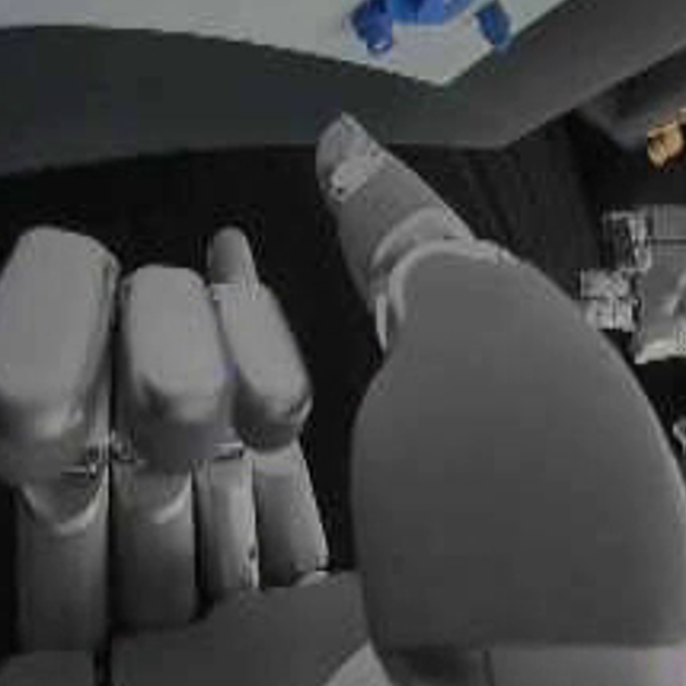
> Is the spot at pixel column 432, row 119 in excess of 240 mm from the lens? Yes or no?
Yes
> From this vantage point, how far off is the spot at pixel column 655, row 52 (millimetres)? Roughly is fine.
462 mm
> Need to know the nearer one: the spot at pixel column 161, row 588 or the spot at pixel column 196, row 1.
The spot at pixel column 161, row 588
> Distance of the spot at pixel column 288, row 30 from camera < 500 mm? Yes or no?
Yes
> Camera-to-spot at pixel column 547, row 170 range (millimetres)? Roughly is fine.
1780 mm
